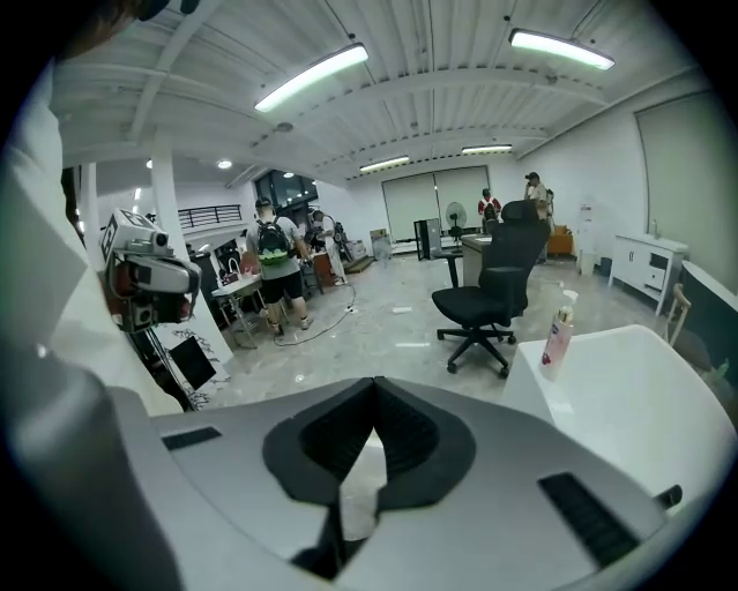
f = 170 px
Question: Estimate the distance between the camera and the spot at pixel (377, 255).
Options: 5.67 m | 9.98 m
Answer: 5.67 m

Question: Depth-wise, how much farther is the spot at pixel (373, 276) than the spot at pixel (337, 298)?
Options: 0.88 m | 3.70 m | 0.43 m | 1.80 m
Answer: 0.88 m

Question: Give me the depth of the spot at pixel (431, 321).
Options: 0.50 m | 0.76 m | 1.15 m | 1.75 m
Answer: 1.75 m

